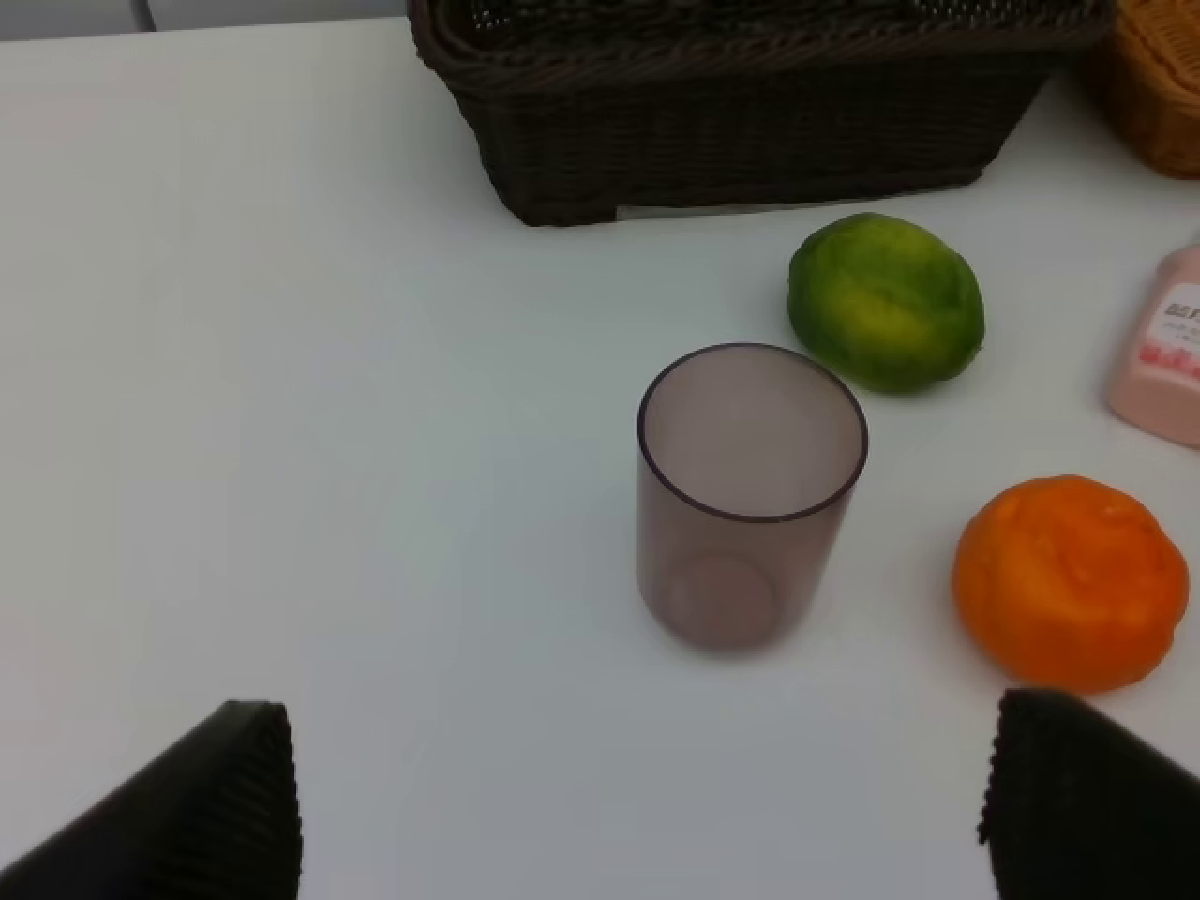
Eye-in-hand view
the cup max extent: 10.1 cm
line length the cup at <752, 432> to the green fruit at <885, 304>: 10.7 cm
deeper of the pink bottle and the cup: The pink bottle
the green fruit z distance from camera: 43.3 cm
